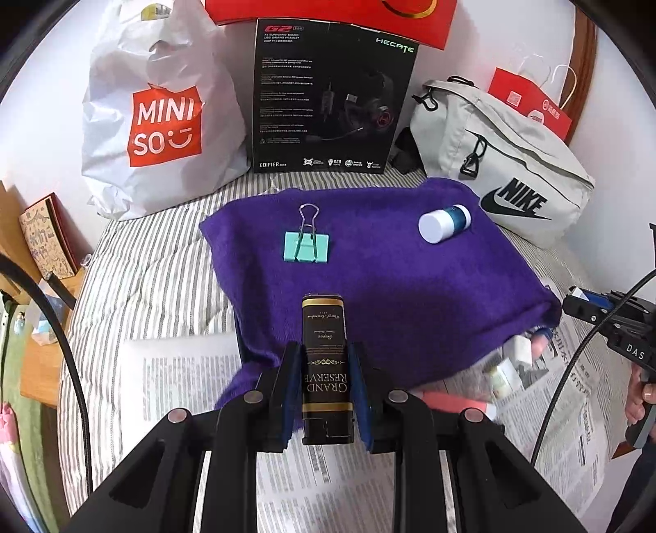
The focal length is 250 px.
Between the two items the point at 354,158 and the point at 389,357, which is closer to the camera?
the point at 389,357

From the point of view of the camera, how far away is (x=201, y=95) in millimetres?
165

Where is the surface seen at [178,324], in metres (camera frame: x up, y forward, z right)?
(-0.035, 0.193, -0.128)

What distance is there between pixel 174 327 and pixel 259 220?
0.134 meters

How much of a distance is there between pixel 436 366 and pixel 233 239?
0.685 ft

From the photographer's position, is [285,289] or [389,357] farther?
[285,289]

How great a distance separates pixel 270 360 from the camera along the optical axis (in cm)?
15.7

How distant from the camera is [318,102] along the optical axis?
0.875 feet

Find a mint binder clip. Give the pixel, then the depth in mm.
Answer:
(307, 246), 237 mm

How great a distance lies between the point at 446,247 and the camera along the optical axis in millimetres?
282

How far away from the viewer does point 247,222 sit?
0.239m

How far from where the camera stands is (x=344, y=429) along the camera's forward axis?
0.327ft

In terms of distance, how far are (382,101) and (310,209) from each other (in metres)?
0.199

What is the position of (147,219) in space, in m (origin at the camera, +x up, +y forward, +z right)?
(0.085, 0.265, -0.233)

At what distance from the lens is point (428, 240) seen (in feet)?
0.921

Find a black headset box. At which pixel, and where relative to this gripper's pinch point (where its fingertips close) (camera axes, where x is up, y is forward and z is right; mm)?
(328,103), offset (275, 140, 6)

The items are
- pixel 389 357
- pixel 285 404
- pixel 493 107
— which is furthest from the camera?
pixel 493 107

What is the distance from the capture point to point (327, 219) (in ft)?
0.902

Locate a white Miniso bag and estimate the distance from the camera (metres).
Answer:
(164, 123), 0.174 metres

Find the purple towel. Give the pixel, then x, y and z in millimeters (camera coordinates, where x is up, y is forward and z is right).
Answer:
[389,279], at (5, 241, 64)

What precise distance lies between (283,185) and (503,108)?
37.0 cm

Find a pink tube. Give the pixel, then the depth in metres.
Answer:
[450,404], 0.164 metres
